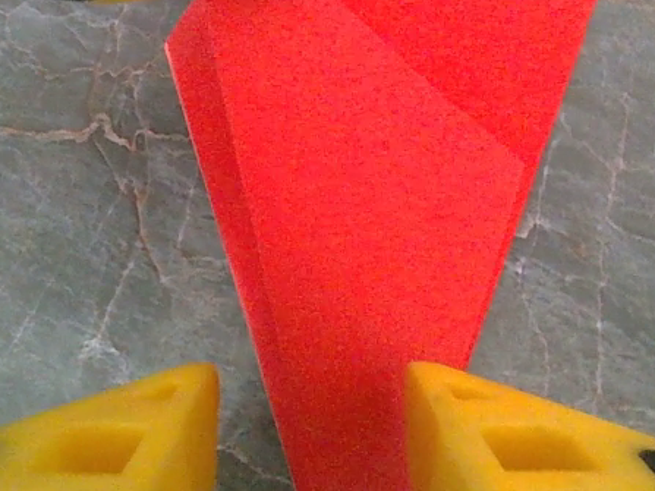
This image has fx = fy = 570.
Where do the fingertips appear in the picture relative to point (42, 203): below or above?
below
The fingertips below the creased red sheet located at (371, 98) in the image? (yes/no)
yes
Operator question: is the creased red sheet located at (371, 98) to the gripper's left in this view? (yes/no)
no
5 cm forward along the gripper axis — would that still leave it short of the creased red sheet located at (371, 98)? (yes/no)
no
